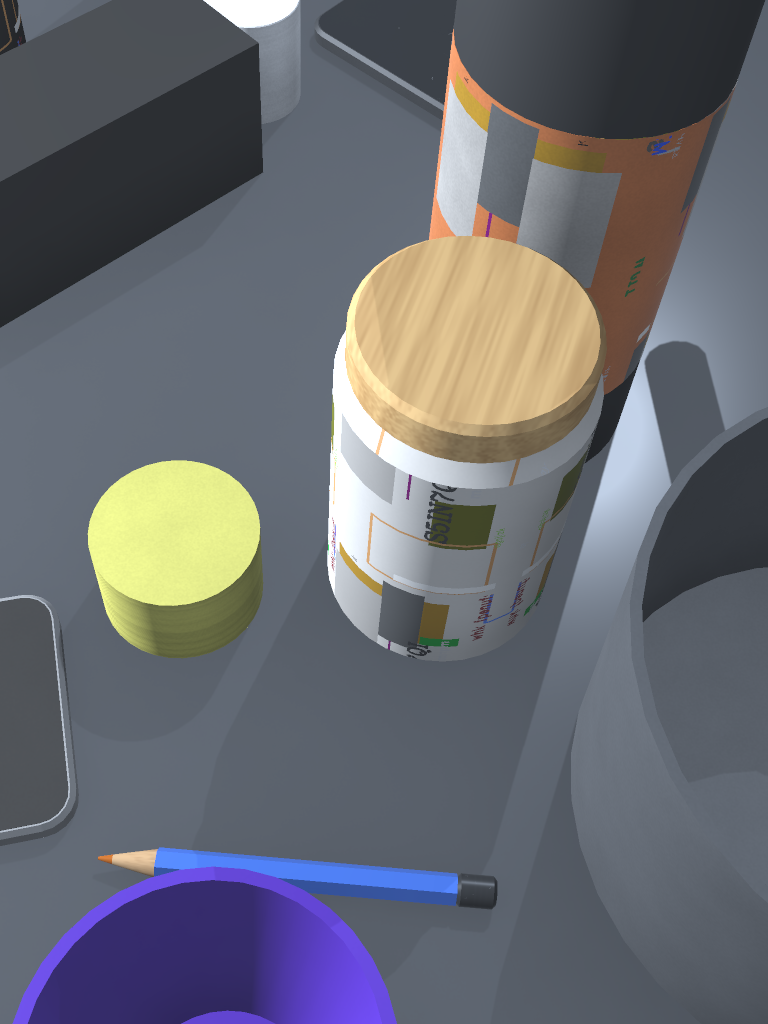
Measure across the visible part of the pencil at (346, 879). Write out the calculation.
True size ≈ 11.2 cm
Opposite edges: (98, 857), (496, 893)
Size in pixels = √((496 - 98)² + (893 - 857)²) = 400 px
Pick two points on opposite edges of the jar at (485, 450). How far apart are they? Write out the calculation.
True size ≈ 6.8 cm
Opposite edges: (331, 440), (586, 457)
Size in pixels = √((586 - 331)² + (457 - 440)²) = 256 px
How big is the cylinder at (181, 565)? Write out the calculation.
True size ≈ 6.1 cm
Opposite edges: (154, 463), (206, 653)
Size in pixels = √((206 - 154)² + (653 - 463)²) = 197 px
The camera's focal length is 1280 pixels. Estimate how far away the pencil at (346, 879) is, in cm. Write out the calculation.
Distance = focal length × true size / size in pixels = 1280 × 11.2 / 400 = 35.8 cm
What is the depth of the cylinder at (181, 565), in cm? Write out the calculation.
Distance = focal length × true size / size in pixels = 1280 × 6.1 / 197 = 39.6 cm
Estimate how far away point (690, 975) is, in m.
0.33
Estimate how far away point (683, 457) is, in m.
0.45
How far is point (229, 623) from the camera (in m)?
0.39
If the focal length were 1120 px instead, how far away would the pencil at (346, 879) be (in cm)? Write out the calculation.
Distance = focal length × true size / size in pixels = 1120 × 11.2 / 400 = 31.4 cm
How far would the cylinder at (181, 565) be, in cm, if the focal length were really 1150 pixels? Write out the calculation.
Distance = focal length × true size / size in pixels = 1150 × 6.1 / 197 = 35.6 cm
